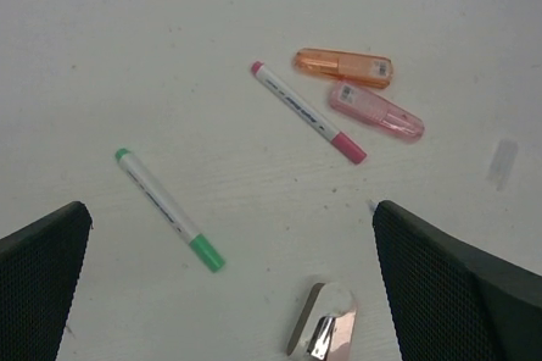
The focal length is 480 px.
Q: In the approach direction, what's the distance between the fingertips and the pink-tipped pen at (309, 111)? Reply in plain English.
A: The along-axis distance from the fingertips to the pink-tipped pen at (309, 111) works out to 0.214 metres.
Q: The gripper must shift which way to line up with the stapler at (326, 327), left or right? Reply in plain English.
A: To line up with the stapler at (326, 327), the gripper must shift right.
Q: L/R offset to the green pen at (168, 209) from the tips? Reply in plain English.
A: In the left-right direction, the green pen at (168, 209) is displaced from the claw by 0.056 metres to the left.
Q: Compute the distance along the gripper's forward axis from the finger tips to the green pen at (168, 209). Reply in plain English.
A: Along the gripper's pointing direction, the green pen at (168, 209) lies ahead of the fingertips by 0.137 metres.
